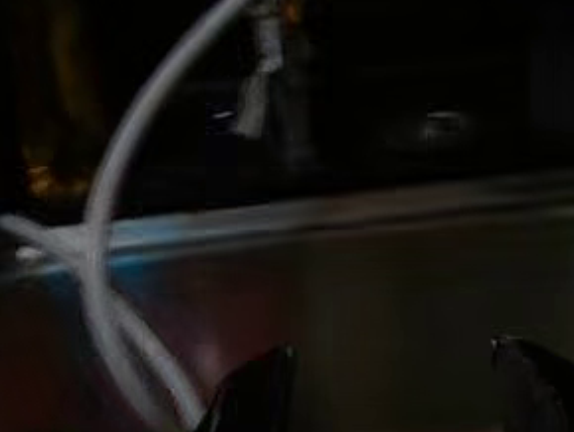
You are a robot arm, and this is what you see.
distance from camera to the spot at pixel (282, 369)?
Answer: 10.3 centimetres
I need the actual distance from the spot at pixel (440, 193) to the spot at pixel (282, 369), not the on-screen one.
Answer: 44.0 centimetres
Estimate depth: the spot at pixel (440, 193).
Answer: 52.9 centimetres
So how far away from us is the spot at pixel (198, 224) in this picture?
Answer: 52.9 centimetres
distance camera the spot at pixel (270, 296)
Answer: 51.7 centimetres
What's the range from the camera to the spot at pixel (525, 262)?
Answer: 51.2 centimetres
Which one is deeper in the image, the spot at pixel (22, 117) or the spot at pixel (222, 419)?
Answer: the spot at pixel (22, 117)
